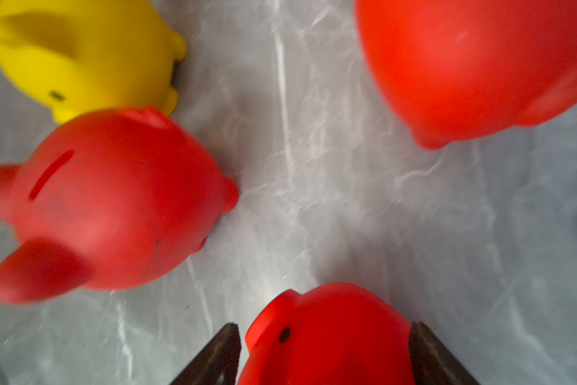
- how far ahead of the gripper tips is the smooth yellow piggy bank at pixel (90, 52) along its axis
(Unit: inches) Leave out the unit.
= 4.7
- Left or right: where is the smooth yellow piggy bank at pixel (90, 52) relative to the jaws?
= left
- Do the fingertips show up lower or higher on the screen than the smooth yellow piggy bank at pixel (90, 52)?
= lower
